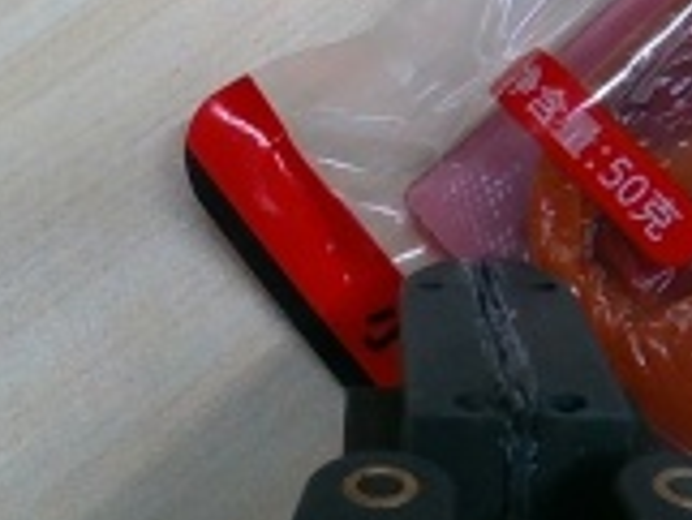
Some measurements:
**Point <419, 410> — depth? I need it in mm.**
~77mm

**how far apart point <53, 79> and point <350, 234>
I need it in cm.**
~5.4cm

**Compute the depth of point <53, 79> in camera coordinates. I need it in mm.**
~130mm

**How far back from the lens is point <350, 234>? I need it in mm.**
~101mm

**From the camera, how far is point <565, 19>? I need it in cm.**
~11.8cm

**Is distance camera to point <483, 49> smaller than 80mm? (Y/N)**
N

